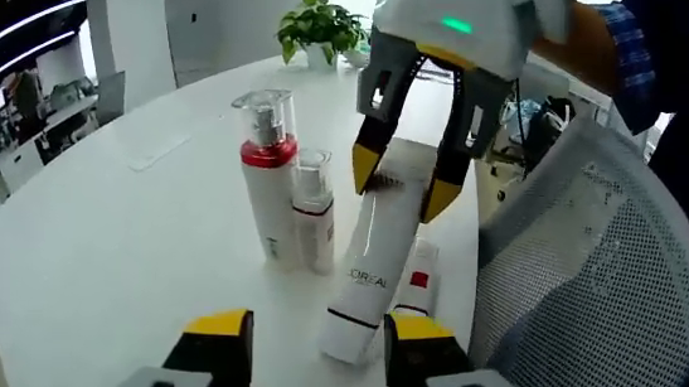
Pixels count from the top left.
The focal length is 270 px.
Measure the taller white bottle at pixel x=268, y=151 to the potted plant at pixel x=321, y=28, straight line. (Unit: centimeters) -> Approx. 97.4 cm
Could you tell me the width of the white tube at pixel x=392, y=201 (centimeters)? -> Approx. 4.1 cm
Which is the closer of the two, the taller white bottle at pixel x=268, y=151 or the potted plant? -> The taller white bottle
